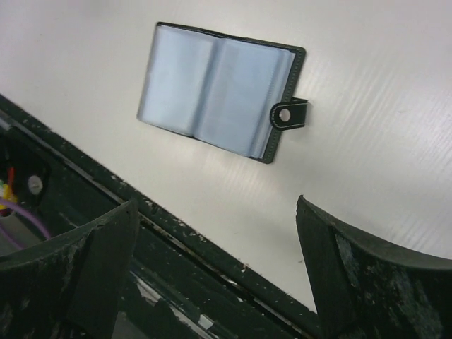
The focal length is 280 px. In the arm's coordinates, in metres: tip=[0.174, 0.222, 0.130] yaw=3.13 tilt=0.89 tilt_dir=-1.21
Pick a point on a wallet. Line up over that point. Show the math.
Wallet: pixel (219, 90)
Where the gripper would land: (273, 184)
Offset right in the picture ≈ -0.048 m
Offset up in the picture ≈ 0.088 m
Picture right, in the arm's axes = (cos(yaw), sin(yaw)) = (cos(3.13), sin(3.13)) = (-1.000, 0.012)
Picture up, in the arm's axes = (-sin(yaw), cos(yaw)) = (-0.012, -1.000)
Move = offset right × picture right + offset up × picture up = -0.048 × (-1.000, 0.012) + 0.088 × (-0.012, -1.000) = (0.047, -0.089) m
New position = tip + move = (0.174, 0.222) + (0.047, -0.089) = (0.221, 0.133) m
Distance to move = √(0.047² + (-0.089)²) = 0.101 m
Lined up already (within 0.02 m)? 0.101 ≥ 0.02, so no
